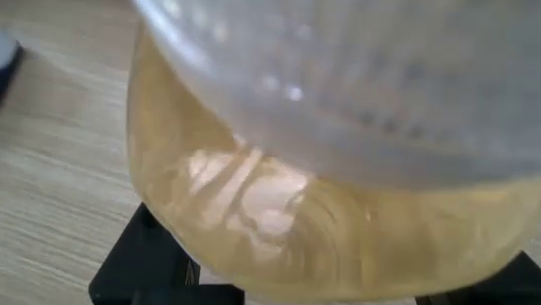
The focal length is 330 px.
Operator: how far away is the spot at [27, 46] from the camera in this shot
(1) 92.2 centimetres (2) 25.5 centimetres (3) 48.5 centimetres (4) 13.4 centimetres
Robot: (2) 25.5 centimetres
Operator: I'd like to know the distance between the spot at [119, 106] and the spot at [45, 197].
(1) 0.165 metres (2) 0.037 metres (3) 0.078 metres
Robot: (3) 0.078 metres
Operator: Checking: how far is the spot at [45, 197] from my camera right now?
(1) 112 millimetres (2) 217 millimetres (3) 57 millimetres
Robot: (2) 217 millimetres
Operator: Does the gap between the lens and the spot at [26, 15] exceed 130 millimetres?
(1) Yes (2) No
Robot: (1) Yes
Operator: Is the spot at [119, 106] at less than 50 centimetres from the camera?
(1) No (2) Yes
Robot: (2) Yes
